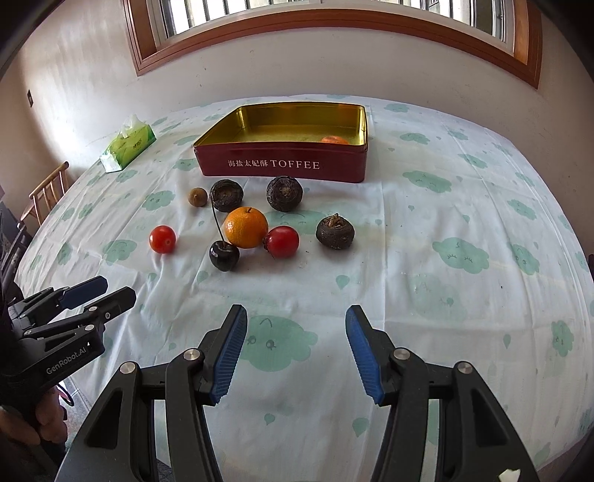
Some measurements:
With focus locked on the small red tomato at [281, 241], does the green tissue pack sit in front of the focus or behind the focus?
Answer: behind the focus
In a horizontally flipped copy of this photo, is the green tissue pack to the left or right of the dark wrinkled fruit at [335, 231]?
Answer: right
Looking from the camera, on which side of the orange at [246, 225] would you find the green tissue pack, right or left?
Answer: left
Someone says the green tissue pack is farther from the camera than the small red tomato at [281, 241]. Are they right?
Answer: yes
